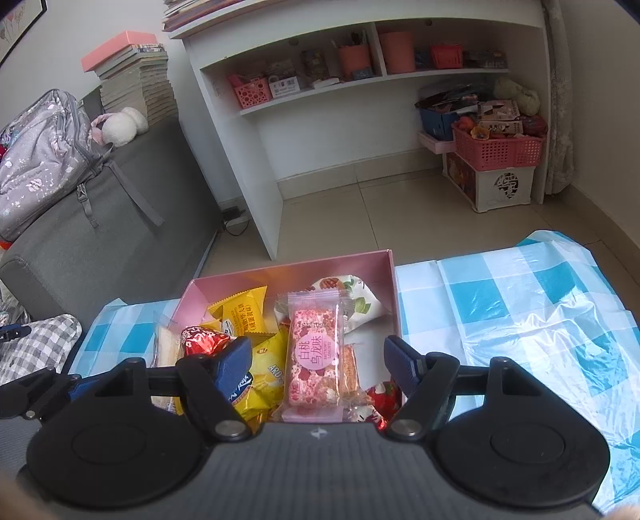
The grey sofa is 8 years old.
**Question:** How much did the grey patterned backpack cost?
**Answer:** The photo can't show that.

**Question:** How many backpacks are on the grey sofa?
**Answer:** There is one backpack on the sofa.

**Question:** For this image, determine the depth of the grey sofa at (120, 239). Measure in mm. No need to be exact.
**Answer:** Around 593 mm.

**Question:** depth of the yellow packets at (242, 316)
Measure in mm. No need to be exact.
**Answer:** 292 mm.

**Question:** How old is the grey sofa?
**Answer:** The grey sofa is 8 years old.

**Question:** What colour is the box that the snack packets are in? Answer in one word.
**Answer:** Pink

